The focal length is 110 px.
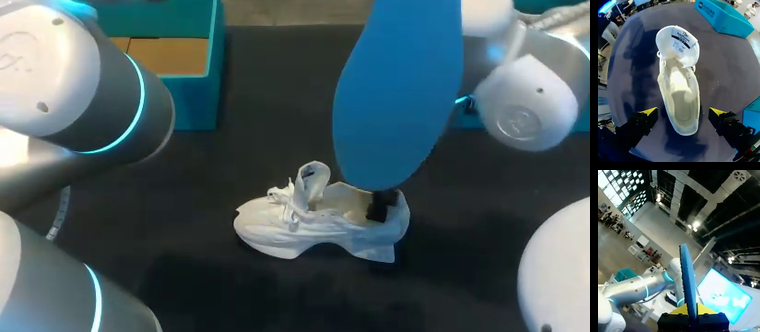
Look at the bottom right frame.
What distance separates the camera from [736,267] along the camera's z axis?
24.842 ft

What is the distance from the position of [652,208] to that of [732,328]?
10.07m

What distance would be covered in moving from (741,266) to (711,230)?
3.65 m

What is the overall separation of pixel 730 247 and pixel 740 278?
328.4 cm

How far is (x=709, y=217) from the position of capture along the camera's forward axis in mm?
6278

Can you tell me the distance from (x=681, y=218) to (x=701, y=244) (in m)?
2.76

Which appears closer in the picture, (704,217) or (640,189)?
(704,217)

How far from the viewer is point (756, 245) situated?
4812mm

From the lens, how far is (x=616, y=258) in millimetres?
4165

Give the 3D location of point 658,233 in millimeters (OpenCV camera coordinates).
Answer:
(-1702, -1485, 8659)

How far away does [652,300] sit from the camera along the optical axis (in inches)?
66.24

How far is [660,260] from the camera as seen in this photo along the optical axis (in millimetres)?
7869

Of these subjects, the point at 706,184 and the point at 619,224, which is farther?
the point at 619,224

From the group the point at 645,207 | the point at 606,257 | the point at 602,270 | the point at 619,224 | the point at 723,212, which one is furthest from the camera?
the point at 645,207

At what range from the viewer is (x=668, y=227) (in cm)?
886.5

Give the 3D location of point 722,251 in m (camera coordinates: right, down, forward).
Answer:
(3.363, 0.019, 7.797)

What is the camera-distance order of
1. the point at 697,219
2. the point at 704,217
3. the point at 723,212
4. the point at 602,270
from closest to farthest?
the point at 602,270, the point at 723,212, the point at 704,217, the point at 697,219

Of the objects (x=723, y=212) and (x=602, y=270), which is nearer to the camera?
(x=602, y=270)

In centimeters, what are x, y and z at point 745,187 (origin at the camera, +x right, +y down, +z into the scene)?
(261.6, -278.9, 326.9)

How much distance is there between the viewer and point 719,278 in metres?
1.75

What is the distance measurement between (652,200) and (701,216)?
220.14 inches

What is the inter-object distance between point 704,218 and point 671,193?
305.3 cm

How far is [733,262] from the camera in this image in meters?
7.56
